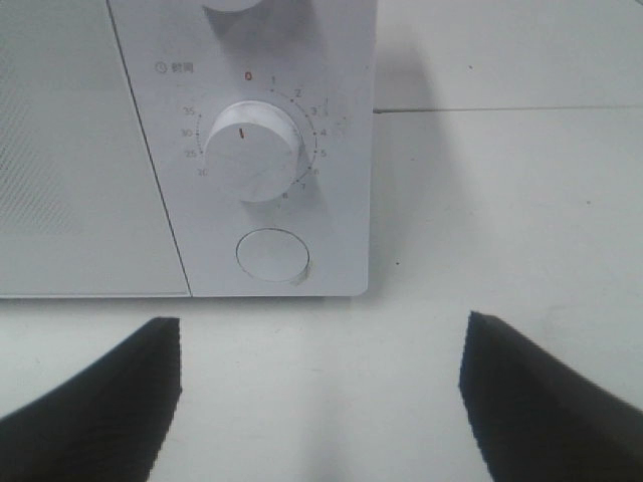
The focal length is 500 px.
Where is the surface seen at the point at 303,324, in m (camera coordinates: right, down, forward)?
(-0.010, 0.056, 0.270)

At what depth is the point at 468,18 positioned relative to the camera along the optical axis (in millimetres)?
688

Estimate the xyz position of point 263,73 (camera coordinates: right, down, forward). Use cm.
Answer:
(-2.2, -5.5, 18.9)

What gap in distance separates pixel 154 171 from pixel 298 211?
2.58 inches

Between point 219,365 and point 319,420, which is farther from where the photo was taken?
point 219,365

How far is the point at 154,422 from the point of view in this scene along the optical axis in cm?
10.2

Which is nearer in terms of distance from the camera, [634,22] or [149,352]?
[149,352]

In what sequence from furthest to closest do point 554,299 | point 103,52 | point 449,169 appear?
1. point 449,169
2. point 554,299
3. point 103,52

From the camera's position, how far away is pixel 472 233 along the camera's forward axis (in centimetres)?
32.8

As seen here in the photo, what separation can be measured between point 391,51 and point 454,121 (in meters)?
0.182

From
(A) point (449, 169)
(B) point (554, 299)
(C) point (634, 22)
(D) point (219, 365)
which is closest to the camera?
(D) point (219, 365)

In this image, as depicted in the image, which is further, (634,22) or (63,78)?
(634,22)

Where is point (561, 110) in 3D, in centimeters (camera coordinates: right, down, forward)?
(22.0, -10.2, 46.5)

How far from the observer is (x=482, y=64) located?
1.822 feet

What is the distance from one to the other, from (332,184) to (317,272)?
5.4cm

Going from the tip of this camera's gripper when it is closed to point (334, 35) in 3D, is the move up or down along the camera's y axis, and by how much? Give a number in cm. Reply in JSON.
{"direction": "up", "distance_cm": 9.8}

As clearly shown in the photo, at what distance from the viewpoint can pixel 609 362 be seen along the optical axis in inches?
9.69

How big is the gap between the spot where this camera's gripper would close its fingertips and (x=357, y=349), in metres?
0.141

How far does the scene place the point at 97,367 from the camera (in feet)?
0.298

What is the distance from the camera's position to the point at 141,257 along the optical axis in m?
0.251

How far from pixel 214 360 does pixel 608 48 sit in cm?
57.4

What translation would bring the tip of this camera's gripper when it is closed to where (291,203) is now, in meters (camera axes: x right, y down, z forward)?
(-0.014, -0.039, 0.105)

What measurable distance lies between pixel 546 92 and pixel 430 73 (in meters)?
0.117

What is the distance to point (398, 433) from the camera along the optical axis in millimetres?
220

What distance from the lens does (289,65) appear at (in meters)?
0.186

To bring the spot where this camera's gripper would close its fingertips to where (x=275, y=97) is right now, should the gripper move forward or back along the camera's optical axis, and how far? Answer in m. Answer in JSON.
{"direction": "forward", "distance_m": 0.074}
